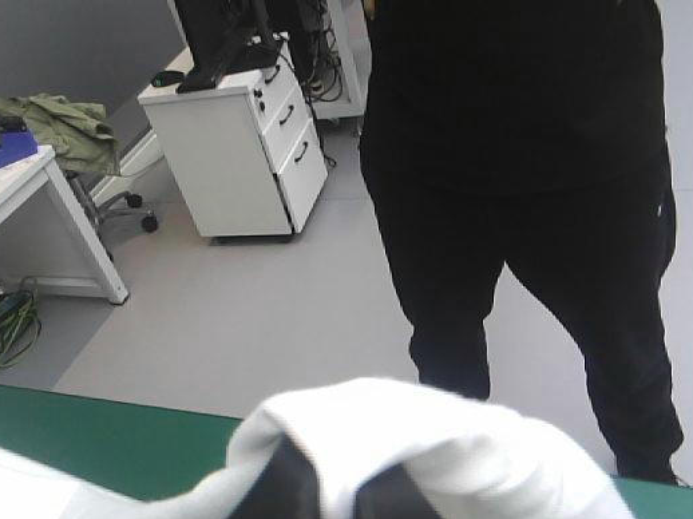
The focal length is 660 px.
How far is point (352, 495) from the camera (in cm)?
9.1
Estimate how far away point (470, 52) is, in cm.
62.9
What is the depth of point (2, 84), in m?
2.286
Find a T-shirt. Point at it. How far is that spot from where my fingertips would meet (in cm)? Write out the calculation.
Where the fingertips would meet: pixel (333, 463), depth ~ 12.2 cm
T-shirt: pixel (502, 96), depth ~ 65.2 cm
Ahead = object depth - fingertip depth = 65.2 - 12.2 = 53.0 cm
Right of the fingertips ~ 17.1 cm
Down from the fingertips ~ -22.2 cm
Total distance = sqrt(ahead**2 + right**2 + down**2) = sqrt(53.0**2 + 17.1**2 + (-22.2)**2) = 60.0 cm
